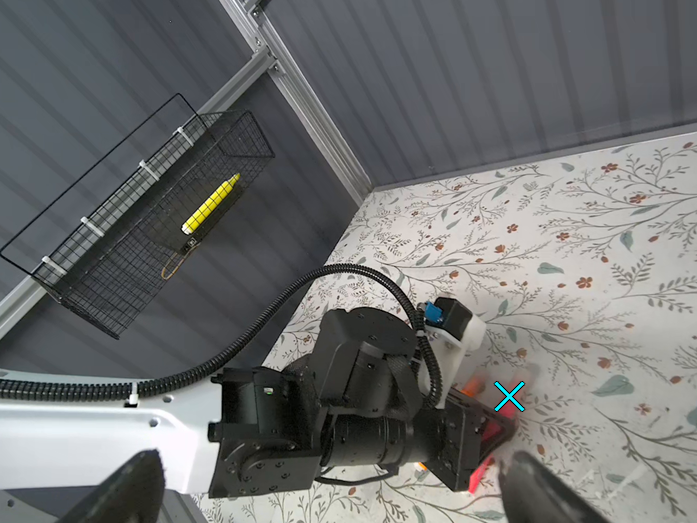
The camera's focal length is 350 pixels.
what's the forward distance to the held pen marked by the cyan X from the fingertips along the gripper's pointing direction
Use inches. 9.0 in
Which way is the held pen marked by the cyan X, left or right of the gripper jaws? right
